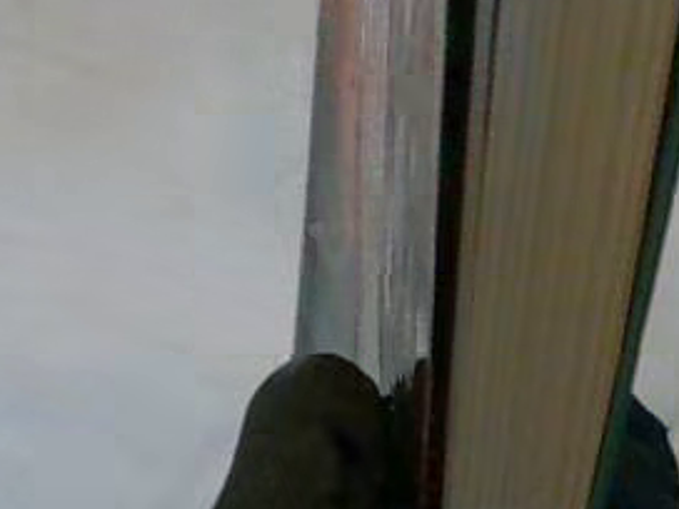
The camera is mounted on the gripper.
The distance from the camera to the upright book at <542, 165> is 5.7 cm.
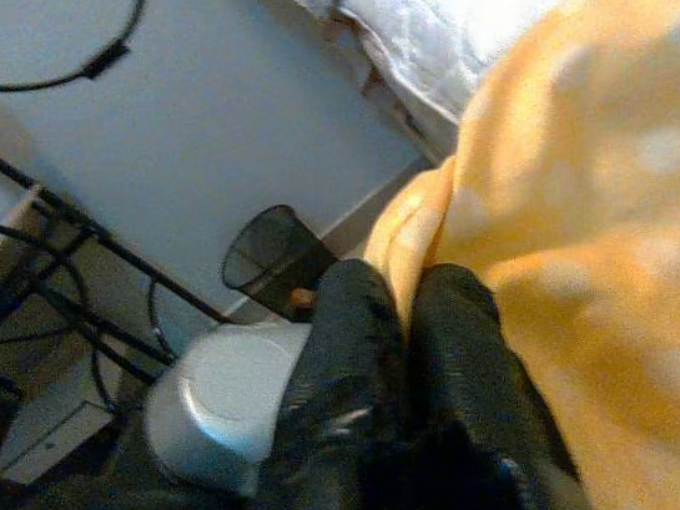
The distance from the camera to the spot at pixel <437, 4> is 50.4 cm.
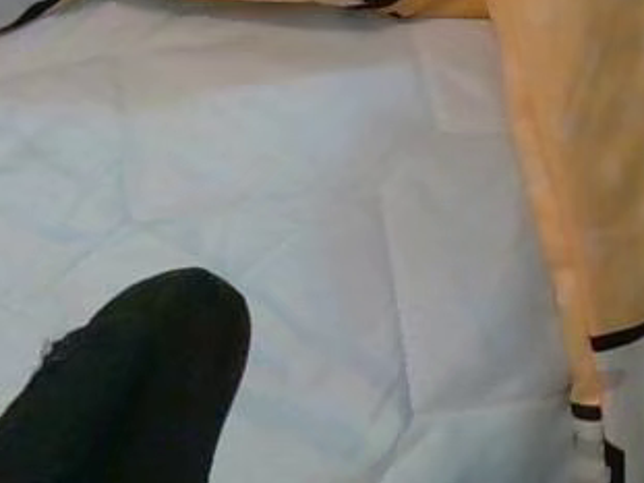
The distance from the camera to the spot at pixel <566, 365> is 32.5 cm.
